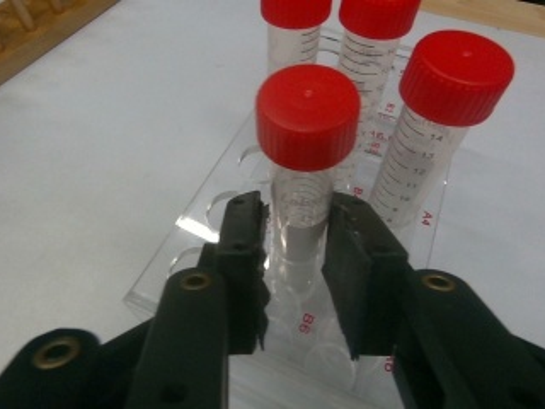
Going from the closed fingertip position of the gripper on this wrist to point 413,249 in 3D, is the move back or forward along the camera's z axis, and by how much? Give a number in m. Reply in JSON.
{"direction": "forward", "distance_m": 0.084}

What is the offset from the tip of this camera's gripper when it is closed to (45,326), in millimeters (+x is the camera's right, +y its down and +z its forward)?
(-112, 51, 57)

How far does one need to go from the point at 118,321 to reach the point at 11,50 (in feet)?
0.754

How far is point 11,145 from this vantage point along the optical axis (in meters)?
0.234

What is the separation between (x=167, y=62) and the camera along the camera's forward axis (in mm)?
285

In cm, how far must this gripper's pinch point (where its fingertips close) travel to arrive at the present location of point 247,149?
12.8

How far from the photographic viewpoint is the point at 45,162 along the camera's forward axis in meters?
0.227

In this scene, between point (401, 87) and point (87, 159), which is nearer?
point (401, 87)

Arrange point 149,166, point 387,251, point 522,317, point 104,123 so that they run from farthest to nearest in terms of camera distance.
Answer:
point 104,123 > point 149,166 > point 522,317 > point 387,251

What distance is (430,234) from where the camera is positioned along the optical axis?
20.2cm

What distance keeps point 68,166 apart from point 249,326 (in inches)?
7.85

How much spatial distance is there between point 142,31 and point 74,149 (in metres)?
0.135

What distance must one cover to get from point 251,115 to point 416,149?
17.4cm

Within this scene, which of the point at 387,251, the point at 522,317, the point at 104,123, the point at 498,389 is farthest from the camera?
the point at 104,123

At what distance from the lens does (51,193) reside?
0.701ft

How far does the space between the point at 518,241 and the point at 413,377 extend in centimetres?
17.0

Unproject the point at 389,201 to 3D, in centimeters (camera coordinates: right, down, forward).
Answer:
(3.3, -0.1, 10.6)

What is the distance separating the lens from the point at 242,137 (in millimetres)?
241

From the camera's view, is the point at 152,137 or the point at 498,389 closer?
the point at 498,389

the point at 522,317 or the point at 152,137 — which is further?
the point at 152,137

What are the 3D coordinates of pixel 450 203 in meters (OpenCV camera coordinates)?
(0.101, 0.000, 0.215)

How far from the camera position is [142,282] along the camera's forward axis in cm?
18.4

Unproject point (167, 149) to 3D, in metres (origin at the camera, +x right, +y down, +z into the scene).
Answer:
(-0.067, -0.035, 0.234)

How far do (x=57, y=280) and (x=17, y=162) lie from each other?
0.094 metres

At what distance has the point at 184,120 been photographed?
24.9 cm

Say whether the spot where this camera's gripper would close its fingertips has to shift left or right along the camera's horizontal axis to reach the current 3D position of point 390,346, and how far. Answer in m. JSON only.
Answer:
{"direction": "right", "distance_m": 0.021}

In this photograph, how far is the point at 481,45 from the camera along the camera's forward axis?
0.081 meters
